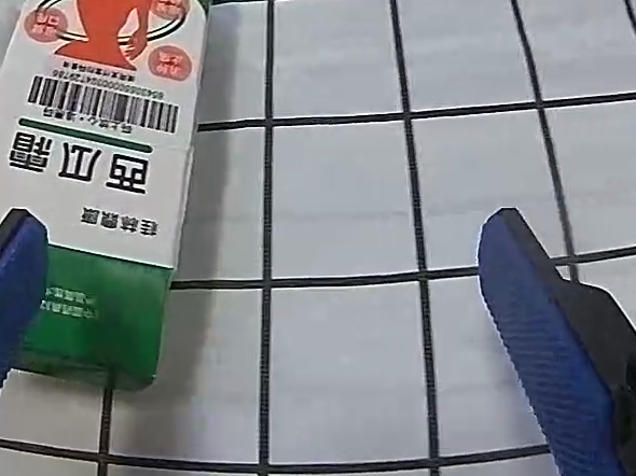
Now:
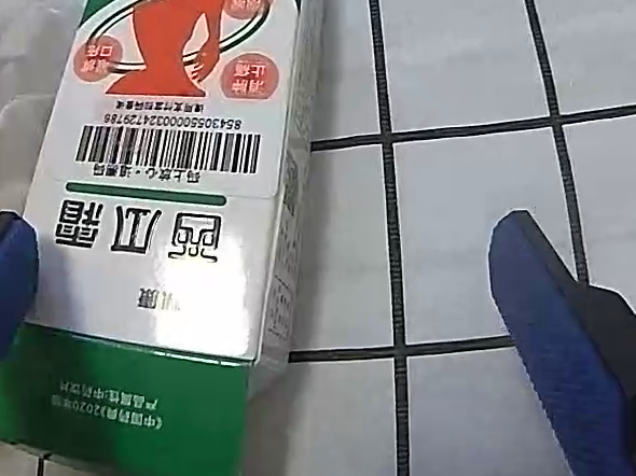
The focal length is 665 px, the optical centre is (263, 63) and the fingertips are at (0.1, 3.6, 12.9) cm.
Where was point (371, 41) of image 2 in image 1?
[264, 49]
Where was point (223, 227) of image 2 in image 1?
[149, 170]
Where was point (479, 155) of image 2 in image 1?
[341, 139]
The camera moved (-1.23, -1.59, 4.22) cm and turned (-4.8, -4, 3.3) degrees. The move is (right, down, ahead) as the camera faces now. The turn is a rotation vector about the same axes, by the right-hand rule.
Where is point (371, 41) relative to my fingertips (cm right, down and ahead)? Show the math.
In image 1: (264, 49)
Lens distortion: small
Corrected for the turn = (264, 49) rotated by (4.8, 4, -3.3) degrees = (308, -8)
Disparity in x = 308 - 371 = -63 px
Pixels from centre = 308 - 263 = 45 px
Depth = (focal length · move right - pixels from centre · move ahead) / disparity = (665 · (-1.23) - 45 · 4.22) / (-63) = (-817.95 - 189.9) / (-63) = -1007.85 / (-63) = 16.0 cm
Right of the camera = (x - centre x) · depth / focal length = (371 - 263) · 16.0 / 665 = 2.6 cm
Down from the camera = (y - centre y) · depth / focal length = (41 - 63) · 16.0 / 665 = -0.5 cm
Offset = (right, down, depth) - fingertips = (2.6, -0.5, 16.0) - (0.1, 3.6, 12.9) = (2.5, -4.1, 3.1) cm
Between the fingers? no
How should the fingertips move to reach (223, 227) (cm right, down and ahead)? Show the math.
In image 1: (149, 170)
Lens distortion: small
Corrected for the turn = (149, 170) rotated by (4.8, 4, -3.3) degrees = (202, 118)
Disparity in y = 118 - 227 = -109 px
Pixels from centre = 118 - 63 = 55 px
Depth = (focal length · move down - pixels from centre · move ahead) / disparity = (665 · (-1.59) - 55 · 4.22) / (-109) = (-1057.35 - 232.1) / (-109) = -1289.45 / (-109) = 11.8 cm
Right of the camera = (x - centre x) · depth / focal length = (223 - 263) · 11.8 / 665 = -0.7 cm
Down from the camera = (y - centre y) · depth / focal length = (227 - 63) · 11.8 / 665 = 2.9 cm
Offset = (right, down, depth) - fingertips = (-0.7, 2.9, 11.8) - (0.1, 3.6, 12.9) = (-0.8, -0.7, -1.1) cm
Between the fingers? yes
